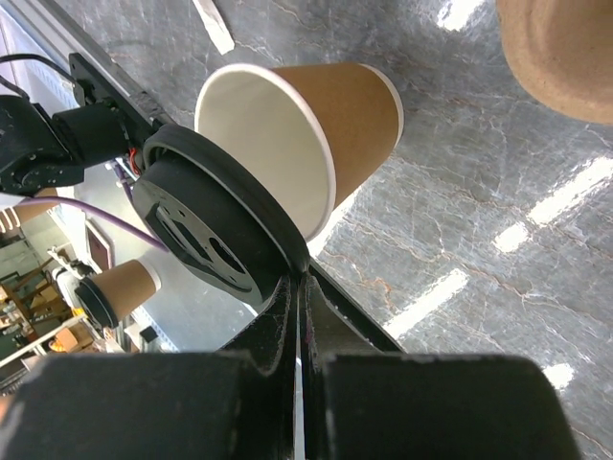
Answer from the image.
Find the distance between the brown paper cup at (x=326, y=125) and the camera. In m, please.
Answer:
Roughly 0.148 m from the viewpoint.
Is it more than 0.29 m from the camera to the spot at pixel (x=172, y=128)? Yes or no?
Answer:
no
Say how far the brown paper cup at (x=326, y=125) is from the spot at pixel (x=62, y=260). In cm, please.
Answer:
407.4 cm or so.
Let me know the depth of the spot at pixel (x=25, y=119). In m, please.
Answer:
0.340 m.
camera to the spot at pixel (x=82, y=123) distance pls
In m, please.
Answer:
It's about 0.381 m away.
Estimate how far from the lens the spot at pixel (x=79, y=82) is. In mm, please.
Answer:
Roughly 434 mm from the viewpoint.
